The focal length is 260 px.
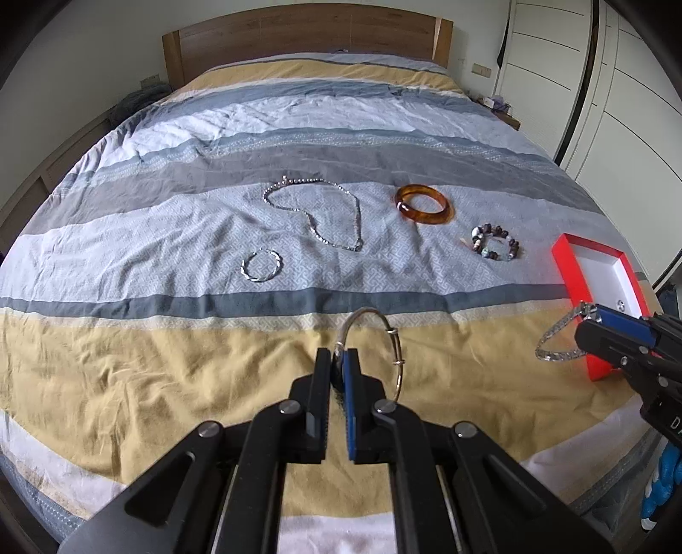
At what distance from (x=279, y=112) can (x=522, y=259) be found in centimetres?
65.5

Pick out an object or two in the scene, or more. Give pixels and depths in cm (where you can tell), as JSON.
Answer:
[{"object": "beaded bracelet", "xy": [494, 246]}, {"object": "striped bedspread", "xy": [127, 383], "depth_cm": 16.5}, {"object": "silver chain necklace", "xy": [315, 209]}, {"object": "wooden headboard", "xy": [298, 30]}, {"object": "silvery band", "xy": [554, 341]}, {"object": "red box", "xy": [571, 272]}]

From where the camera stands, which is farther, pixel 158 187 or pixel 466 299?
pixel 158 187

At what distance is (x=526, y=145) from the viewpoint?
0.58 m

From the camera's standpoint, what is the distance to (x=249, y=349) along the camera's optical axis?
0.657ft

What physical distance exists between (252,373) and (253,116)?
657 mm

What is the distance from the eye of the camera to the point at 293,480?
0.460ft

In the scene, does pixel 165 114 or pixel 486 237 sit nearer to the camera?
pixel 486 237

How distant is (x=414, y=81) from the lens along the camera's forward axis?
0.97m

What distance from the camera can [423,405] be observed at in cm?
18.0

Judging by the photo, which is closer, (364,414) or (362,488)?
(364,414)

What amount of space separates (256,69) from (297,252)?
127.2cm

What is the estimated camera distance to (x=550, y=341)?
209mm

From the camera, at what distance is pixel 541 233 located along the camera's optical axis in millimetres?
307

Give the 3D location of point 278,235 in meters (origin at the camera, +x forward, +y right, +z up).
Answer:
(0.273, -0.064, 0.055)

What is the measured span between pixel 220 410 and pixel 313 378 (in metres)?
0.12

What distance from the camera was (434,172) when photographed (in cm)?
37.8

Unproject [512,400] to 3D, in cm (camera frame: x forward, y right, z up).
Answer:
(17.8, 15.6, -10.1)
